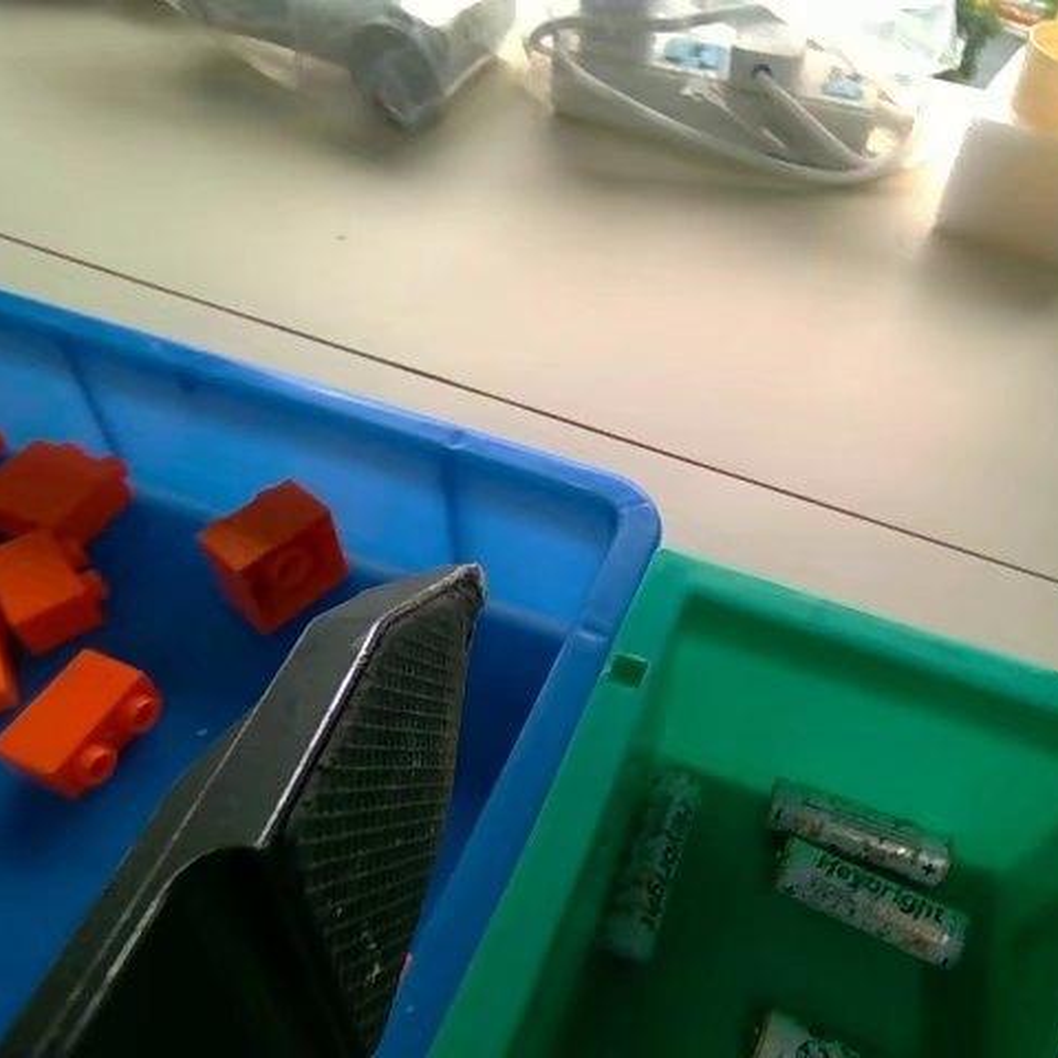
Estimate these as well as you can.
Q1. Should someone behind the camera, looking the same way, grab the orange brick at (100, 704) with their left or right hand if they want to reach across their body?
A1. right

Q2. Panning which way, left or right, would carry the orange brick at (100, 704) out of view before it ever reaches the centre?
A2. right

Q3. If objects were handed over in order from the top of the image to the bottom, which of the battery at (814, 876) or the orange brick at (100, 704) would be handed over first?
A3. the orange brick

